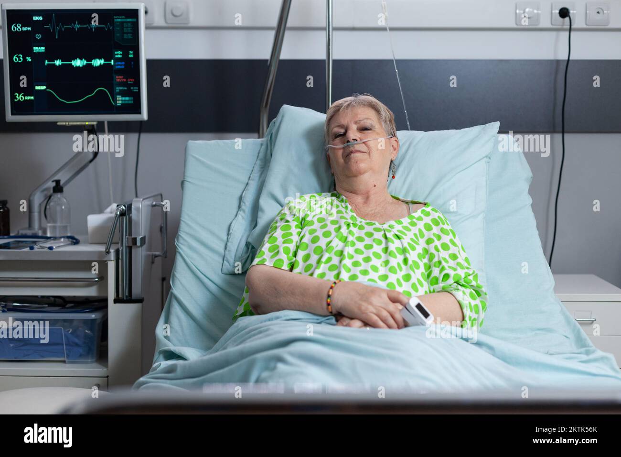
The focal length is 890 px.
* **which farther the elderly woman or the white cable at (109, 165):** The white cable
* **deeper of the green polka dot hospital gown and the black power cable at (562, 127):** The black power cable
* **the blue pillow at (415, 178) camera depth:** 8.2 feet
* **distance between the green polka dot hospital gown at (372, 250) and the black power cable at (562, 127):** 3.8 feet
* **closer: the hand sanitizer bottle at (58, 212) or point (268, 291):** Point (268, 291)
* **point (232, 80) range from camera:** 10.1 feet
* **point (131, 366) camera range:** 8.3 feet
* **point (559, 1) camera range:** 9.9 feet
